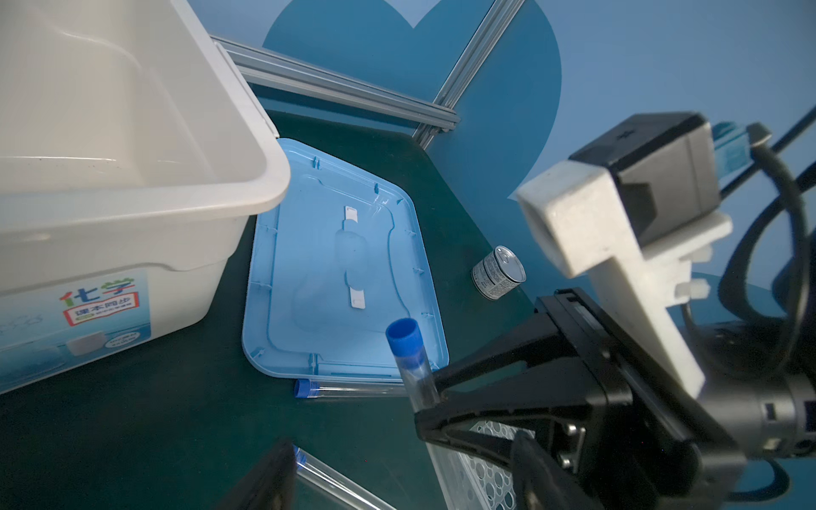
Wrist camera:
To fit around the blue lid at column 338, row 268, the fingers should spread 10 in.
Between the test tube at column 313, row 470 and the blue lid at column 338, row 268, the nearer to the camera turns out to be the test tube.
